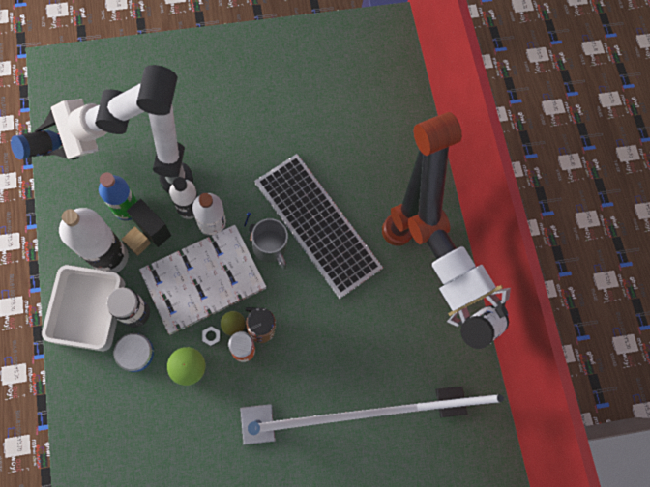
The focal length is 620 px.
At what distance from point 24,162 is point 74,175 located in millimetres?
1130

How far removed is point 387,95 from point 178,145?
0.581 meters

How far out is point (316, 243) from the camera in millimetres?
1494

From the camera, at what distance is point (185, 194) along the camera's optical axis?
1367 mm

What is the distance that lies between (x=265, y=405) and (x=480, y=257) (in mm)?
609

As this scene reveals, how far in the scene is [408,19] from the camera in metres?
1.701

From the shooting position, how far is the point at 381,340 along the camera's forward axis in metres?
1.460

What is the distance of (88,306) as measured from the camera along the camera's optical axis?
1.414m

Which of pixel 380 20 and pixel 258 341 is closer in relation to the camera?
pixel 258 341

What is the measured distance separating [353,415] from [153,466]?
0.518m

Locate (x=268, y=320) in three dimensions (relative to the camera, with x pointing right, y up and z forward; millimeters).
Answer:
(-120, -163, 1306)

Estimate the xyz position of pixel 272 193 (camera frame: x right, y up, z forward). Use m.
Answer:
(-0.130, 0.122, 1.514)

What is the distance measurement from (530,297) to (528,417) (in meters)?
0.286

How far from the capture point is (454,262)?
3.978 feet

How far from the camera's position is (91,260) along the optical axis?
1307mm

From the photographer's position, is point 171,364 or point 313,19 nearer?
point 171,364

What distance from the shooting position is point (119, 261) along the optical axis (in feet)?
4.596

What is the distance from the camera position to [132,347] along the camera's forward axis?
136.8 centimetres

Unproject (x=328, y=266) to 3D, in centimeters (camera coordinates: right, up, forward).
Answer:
(0.8, -5.4, 147.8)

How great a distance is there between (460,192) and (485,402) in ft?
1.908
